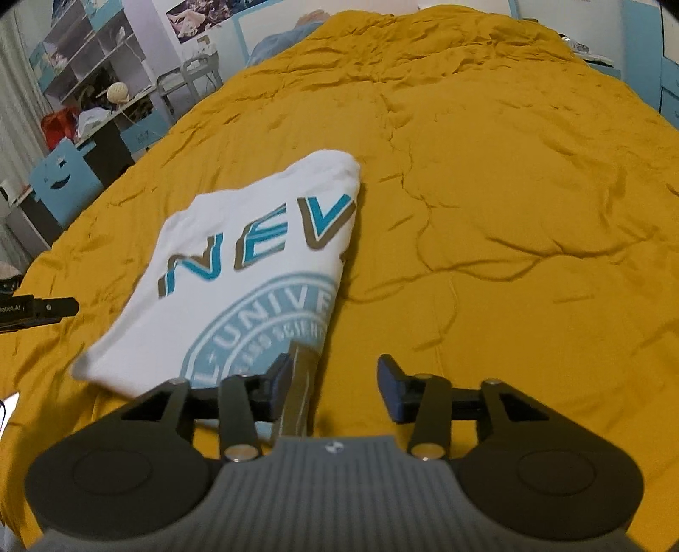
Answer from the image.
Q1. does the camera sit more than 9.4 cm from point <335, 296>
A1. Yes.

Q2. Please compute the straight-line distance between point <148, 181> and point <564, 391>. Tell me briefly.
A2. The 3D distance between point <148, 181> and point <564, 391> comes to 79.8 cm.

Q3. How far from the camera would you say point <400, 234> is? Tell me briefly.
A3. The depth of point <400, 234> is 26.2 cm.

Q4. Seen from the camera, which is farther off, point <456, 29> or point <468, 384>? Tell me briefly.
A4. Seen from the camera, of point <456, 29> and point <468, 384> the further one is point <456, 29>.

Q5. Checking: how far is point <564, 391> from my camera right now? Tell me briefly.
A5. The camera is separated from point <564, 391> by 13.9 cm.

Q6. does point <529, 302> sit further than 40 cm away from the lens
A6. No.

